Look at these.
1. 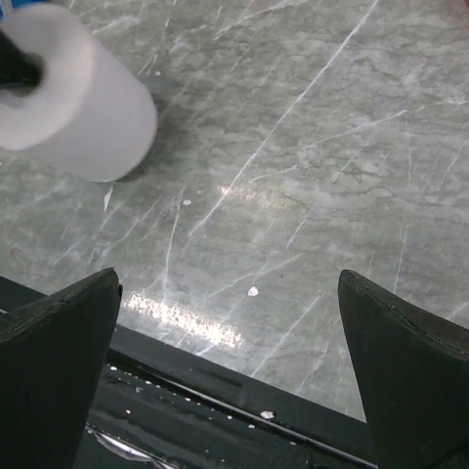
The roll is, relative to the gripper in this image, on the left.
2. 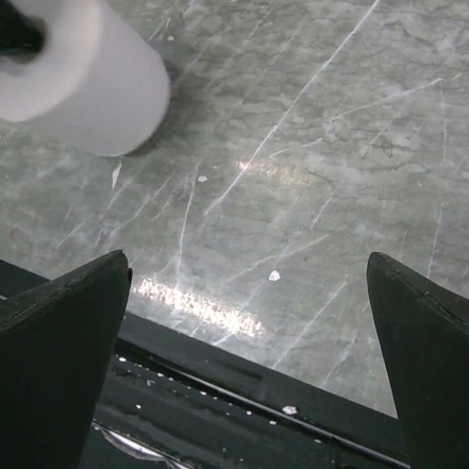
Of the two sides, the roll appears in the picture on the left.
